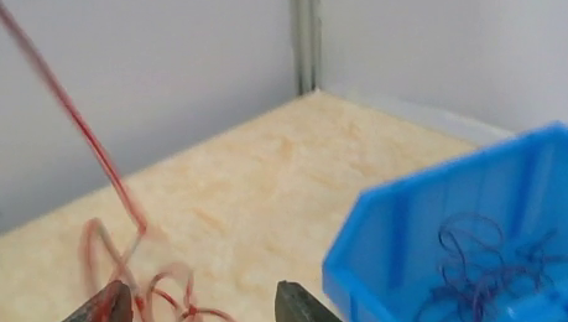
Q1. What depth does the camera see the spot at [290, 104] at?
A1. About 83.5 centimeters from the camera.

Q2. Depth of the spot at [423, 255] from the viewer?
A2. Close to 47.3 centimeters.

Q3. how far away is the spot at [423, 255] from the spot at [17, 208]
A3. 48.0 centimeters

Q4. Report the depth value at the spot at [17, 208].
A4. Somewhere near 63.3 centimeters.

